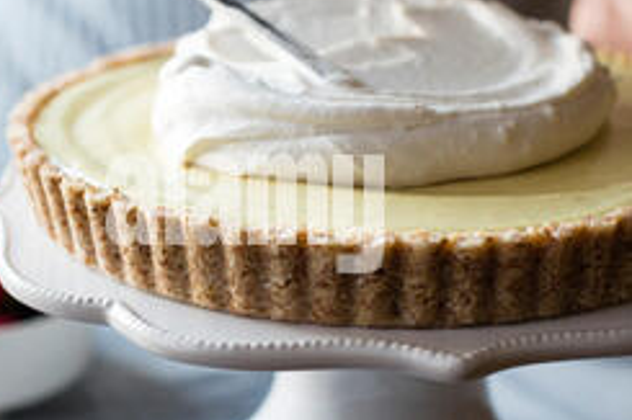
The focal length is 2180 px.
> Pixel (359,21) — depth? Tell me briefly.
Roughly 807 mm from the viewpoint.
> What's the camera's distance to pixel (308,81)? Tell me briefly.
Close to 750 mm.
> Pixel (584,117) — depth? Tell me briefly.
757 mm, roughly.
> From the camera, how far is the white whipped cream topping? Tell me briefly.
The depth is 727 mm.
> Along the viewing direction, how far away is pixel (514,106)? Tell me briefly.
737 mm.
> How far apart, point to point, are the white whipped cream topping at (398,101) and pixel (584,117)? Tell me briefly.
About 73 mm.
